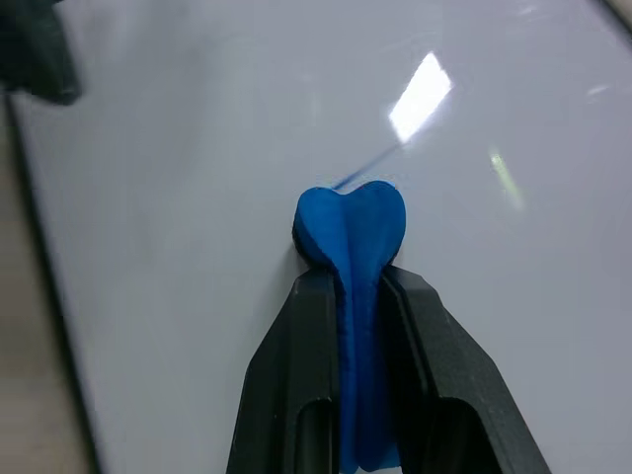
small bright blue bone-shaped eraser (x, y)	(352, 234)
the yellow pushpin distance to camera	No yellow pushpin in this image.
